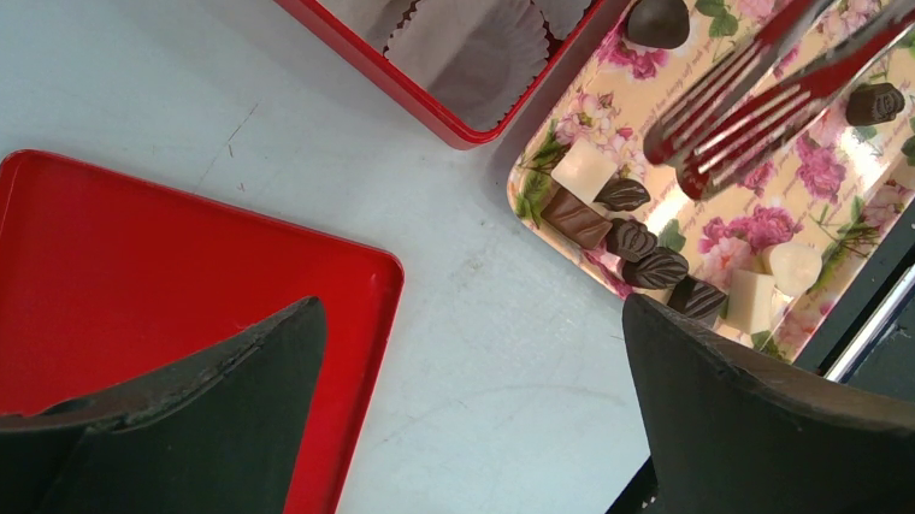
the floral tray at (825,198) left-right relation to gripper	Right.
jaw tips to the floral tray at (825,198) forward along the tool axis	142 mm.
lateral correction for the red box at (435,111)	Left.
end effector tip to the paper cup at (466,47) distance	176 mm.
